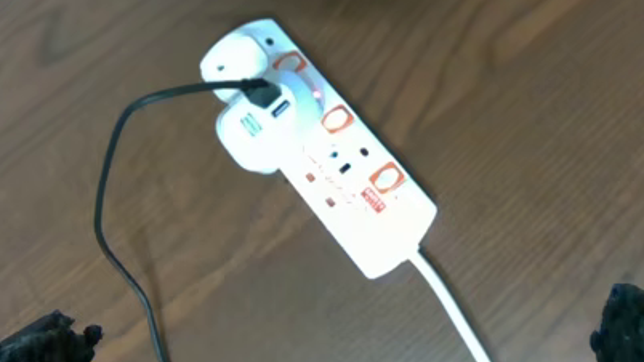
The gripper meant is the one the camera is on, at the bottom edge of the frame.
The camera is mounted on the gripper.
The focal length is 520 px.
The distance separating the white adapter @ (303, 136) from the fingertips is 26 cm.
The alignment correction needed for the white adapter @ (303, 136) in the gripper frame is 1 cm left and 6 cm down.
